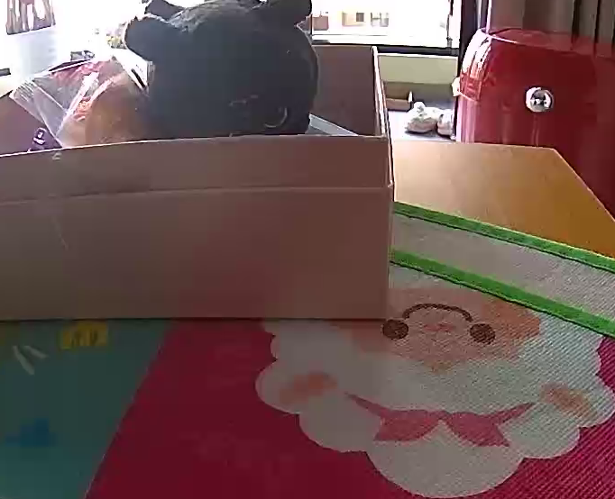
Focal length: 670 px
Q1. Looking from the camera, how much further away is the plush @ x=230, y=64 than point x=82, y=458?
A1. The plush @ x=230, y=64 sits 7.0 centimeters further back.

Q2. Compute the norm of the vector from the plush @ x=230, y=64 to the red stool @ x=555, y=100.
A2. ~59.3 centimeters

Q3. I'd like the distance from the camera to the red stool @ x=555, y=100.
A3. Maybe 74.2 centimeters.

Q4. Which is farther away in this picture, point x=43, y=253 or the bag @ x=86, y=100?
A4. I'd go with the bag @ x=86, y=100.

